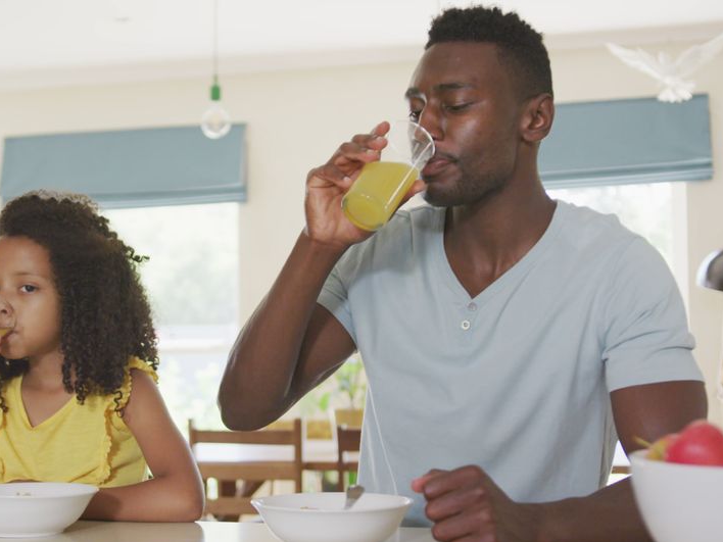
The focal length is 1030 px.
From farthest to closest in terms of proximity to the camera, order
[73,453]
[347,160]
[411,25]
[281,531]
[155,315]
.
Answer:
1. [411,25]
2. [155,315]
3. [73,453]
4. [347,160]
5. [281,531]

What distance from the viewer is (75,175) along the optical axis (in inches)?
207

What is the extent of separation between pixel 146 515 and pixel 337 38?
3.69 metres

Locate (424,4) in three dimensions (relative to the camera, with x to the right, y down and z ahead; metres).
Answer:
(0.26, -1.09, 4.23)

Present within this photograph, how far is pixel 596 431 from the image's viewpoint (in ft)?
4.52

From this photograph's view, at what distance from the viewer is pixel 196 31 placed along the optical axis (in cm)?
458

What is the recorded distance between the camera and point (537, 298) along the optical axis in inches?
53.5

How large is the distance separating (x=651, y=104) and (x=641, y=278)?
3.62 m

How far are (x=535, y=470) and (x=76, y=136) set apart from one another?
14.4 feet

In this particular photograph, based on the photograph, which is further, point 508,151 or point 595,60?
point 595,60

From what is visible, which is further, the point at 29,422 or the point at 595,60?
the point at 595,60

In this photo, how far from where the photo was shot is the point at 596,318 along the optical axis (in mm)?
1316

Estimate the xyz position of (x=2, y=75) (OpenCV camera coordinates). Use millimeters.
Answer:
(-1877, -1026, 5307)

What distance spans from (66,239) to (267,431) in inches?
69.6

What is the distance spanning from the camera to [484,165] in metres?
1.38

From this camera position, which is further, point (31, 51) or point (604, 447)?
point (31, 51)

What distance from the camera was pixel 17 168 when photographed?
5317mm

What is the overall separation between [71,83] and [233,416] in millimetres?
4258

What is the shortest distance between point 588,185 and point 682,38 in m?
0.77

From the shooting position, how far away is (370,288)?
58.4 inches

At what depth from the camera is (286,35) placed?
183 inches

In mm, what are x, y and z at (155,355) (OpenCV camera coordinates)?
(-341, 140, 1690)

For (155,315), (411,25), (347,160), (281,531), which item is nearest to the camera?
(281,531)
